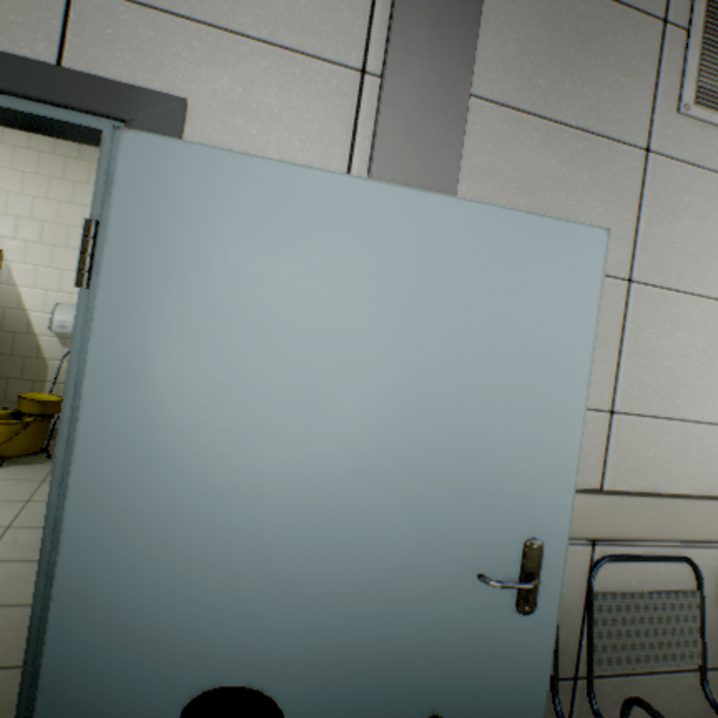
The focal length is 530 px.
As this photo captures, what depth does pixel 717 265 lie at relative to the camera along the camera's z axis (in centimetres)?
211

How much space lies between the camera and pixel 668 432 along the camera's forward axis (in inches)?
82.7

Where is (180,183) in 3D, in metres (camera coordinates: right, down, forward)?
(-0.46, -0.46, 1.33)

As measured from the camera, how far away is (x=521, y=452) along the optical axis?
164cm

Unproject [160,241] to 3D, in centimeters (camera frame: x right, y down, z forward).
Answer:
(-51, -30, 133)

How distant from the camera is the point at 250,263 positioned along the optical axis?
139cm

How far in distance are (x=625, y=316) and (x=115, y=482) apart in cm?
178

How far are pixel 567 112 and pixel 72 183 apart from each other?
18.3 feet

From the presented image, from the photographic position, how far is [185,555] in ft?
4.64

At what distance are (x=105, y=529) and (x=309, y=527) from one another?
1.72 feet

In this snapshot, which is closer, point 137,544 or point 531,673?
point 137,544

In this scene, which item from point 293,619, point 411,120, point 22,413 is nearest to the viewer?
point 293,619

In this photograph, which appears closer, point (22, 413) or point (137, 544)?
point (137, 544)

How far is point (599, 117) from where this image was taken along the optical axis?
187 cm

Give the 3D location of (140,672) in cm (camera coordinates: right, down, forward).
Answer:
(-57, 80, 141)

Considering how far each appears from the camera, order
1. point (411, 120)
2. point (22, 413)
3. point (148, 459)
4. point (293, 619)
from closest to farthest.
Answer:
1. point (148, 459)
2. point (293, 619)
3. point (411, 120)
4. point (22, 413)

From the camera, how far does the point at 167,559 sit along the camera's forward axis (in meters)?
1.40

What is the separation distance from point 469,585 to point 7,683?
1.98m

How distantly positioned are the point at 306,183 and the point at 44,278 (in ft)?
17.8

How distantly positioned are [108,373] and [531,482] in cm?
124

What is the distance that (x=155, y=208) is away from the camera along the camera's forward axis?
1.32 m

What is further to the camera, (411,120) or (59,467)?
(411,120)

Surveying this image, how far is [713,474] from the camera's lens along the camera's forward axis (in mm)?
2196
